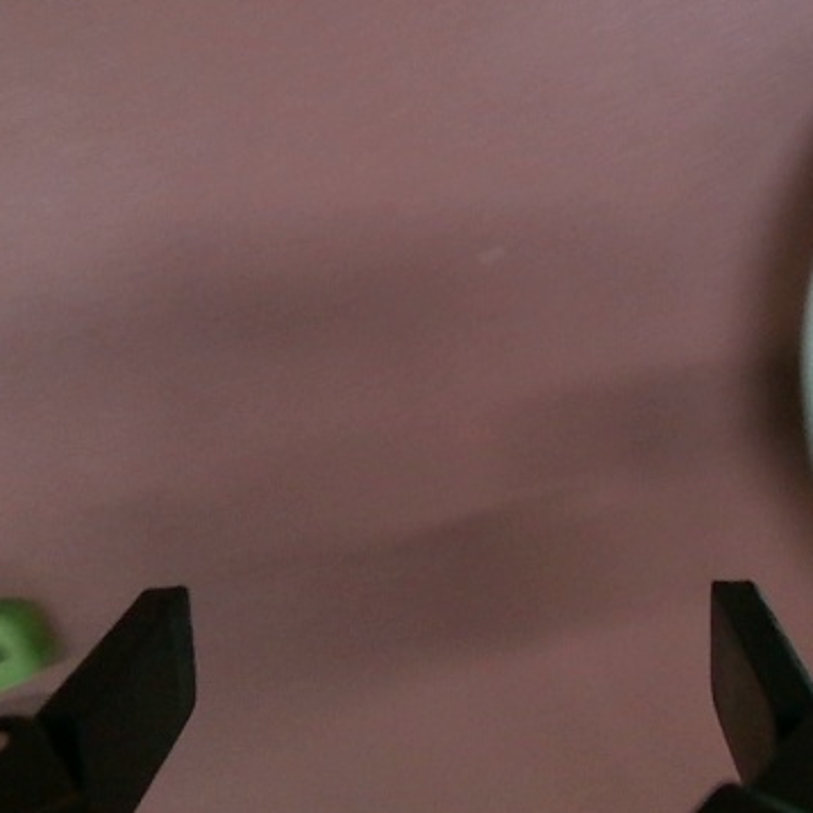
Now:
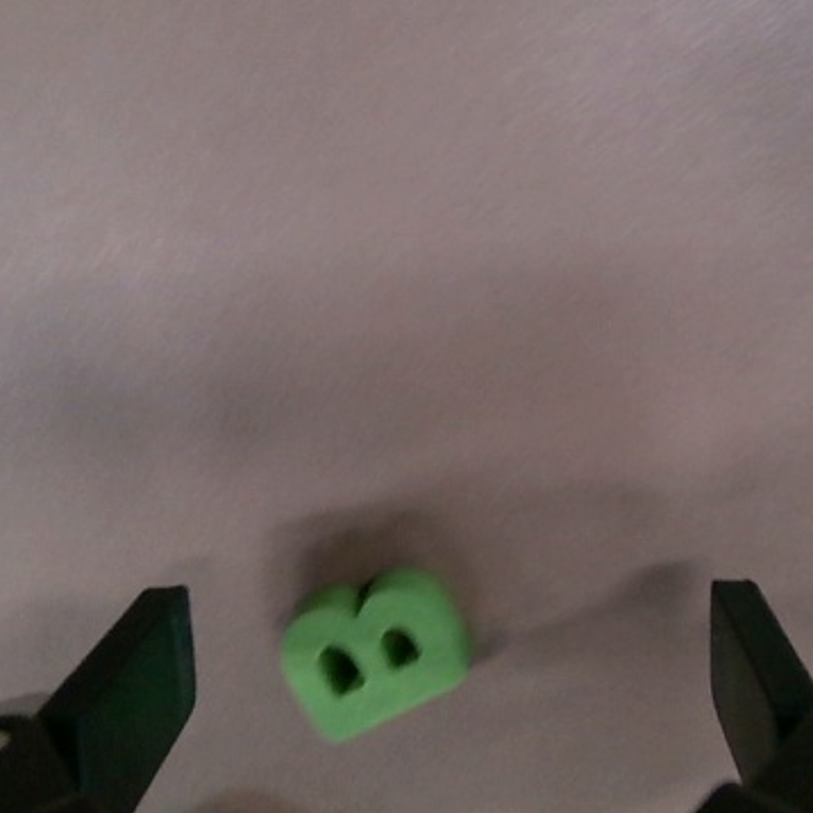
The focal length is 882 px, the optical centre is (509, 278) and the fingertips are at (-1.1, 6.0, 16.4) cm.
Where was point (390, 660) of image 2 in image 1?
out of view
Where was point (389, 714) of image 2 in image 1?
out of view
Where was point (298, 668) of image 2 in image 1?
out of view
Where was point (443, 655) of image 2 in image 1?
[22, 658]
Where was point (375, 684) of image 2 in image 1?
out of view
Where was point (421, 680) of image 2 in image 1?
[6, 674]
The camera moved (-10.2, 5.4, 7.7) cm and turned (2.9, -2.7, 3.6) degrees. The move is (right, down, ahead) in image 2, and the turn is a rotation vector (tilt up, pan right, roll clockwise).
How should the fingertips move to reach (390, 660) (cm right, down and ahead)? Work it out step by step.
Same point in image 1: out of view, so can't triangulate
Estimated depth ≈ 16.0 cm
Right of the camera = (x - centre x) · depth / focal length = (390 - 509) · 16.0 / 882 = -2.2 cm
Down from the camera = (y - centre y) · depth / focal length = (660 - 278) · 16.0 / 882 = 6.9 cm
From the fingertips = (right, down, depth) - fingertips = (-2.2, 6.9, 16.0) - (-1.1, 6.0, 16.4) = (-1.1, 0.9, -0.4) cm
Between the fingers? yes
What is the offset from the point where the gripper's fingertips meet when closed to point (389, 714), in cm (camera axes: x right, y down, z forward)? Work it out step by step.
Same point in image 1: out of view, so can't triangulate
Estimated depth ≈ 16.1 cm
Right of the camera = (x - centre x) · depth / focal length = (389 - 509) · 16.1 / 882 = -2.2 cm
Down from the camera = (y - centre y) · depth / focal length = (714 - 278) · 16.1 / 882 = 8.0 cm
From the fingertips = (right, down, depth) - fingertips = (-2.2, 8.0, 16.1) - (-1.1, 6.0, 16.4) = (-1.1, 2.0, -0.3) cm
Between the fingers? no
